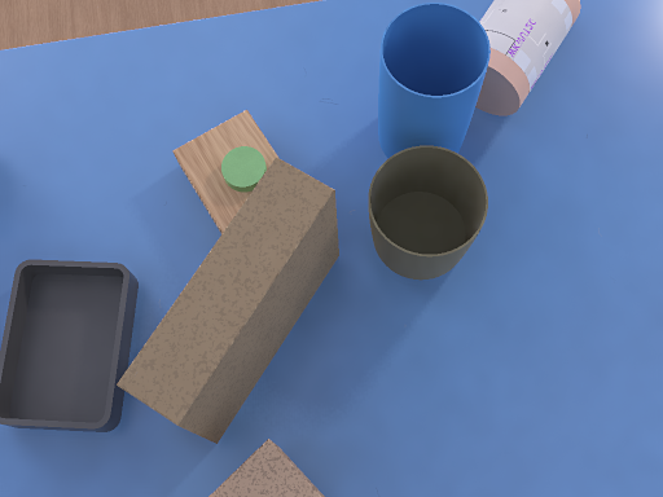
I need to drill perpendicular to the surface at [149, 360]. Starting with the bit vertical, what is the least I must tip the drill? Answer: approx. 0 deg
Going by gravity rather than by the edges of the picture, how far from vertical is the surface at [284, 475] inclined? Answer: approx. 90 deg
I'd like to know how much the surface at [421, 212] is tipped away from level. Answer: approx. 0 deg
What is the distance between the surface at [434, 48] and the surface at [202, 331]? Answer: approx. 0.274 m
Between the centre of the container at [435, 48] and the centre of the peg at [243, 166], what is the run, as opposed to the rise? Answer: approx. 0.143 m
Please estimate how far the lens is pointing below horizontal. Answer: approx. 72 deg
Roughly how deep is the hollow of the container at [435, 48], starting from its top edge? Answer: approx. 0.120 m
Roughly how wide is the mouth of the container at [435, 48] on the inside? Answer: approx. 0.069 m
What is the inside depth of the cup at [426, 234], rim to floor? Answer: approx. 0.070 m
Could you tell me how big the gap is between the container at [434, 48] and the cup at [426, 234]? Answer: approx. 0.009 m
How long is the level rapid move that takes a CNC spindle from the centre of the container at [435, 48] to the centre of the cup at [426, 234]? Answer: approx. 0.086 m
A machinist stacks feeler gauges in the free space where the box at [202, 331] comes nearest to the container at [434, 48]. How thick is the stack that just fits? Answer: approx. 0.085 m
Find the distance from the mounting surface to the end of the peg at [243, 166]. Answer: approx. 0.010 m
